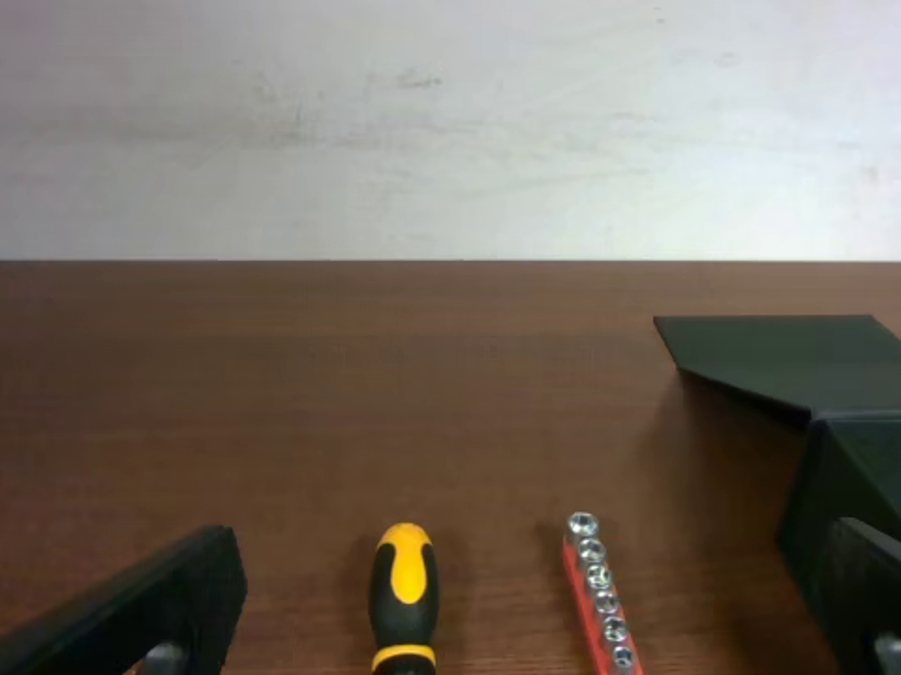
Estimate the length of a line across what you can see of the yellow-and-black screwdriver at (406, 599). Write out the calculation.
Physical size ~ 2.8 cm
Opposite edges: (370, 599), (438, 599)
Apparent size = 438 - 370 = 68 px
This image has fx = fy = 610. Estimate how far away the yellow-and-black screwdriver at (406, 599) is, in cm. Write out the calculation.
Distance from the camera = focal length * physical size / apparent size = 610 * 2.8 / 68 = 25.1 cm
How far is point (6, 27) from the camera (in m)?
0.490
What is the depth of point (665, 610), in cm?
28.8
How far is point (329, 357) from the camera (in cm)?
46.8
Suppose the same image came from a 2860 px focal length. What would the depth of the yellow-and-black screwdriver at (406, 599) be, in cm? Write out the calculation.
Distance from the camera = focal length * physical size / apparent size = 2860 * 2.8 / 68 = 117.8 cm
